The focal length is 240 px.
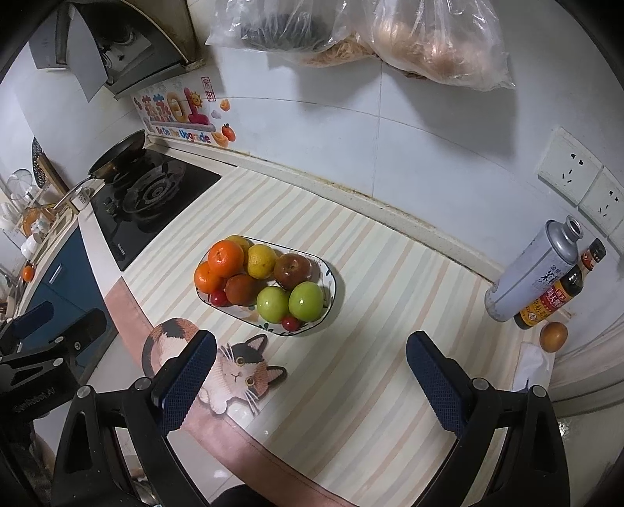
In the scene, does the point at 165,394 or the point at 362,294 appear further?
the point at 362,294

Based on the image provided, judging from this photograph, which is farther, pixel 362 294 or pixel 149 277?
pixel 149 277

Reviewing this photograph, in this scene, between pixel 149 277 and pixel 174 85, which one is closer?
pixel 149 277

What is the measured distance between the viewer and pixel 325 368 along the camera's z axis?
1.185ft

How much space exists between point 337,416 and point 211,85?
778 millimetres

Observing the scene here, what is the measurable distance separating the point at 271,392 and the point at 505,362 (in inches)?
16.98

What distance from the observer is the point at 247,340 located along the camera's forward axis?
15.59 inches

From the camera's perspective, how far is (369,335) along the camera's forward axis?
383mm

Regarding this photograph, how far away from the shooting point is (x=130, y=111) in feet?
2.597

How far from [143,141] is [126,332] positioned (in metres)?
0.790

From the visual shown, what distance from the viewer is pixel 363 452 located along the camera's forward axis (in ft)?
0.915

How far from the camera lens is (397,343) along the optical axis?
370 millimetres

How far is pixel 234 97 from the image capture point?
0.464m

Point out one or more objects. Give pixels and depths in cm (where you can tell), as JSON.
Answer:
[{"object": "oval patterned plate", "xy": [334, 275], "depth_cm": 45.0}, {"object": "gas stove", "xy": [152, 203], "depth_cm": 58.0}, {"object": "metal can", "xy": [532, 269]}, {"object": "yellow citrus", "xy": [261, 260], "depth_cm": 40.6}]

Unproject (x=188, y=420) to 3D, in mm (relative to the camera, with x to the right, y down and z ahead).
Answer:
(-213, 271, 319)

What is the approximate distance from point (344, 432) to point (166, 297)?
0.437m

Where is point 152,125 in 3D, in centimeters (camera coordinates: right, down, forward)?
(-77.9, -68.9, 84.9)

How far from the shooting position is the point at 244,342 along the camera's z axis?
15.53 inches
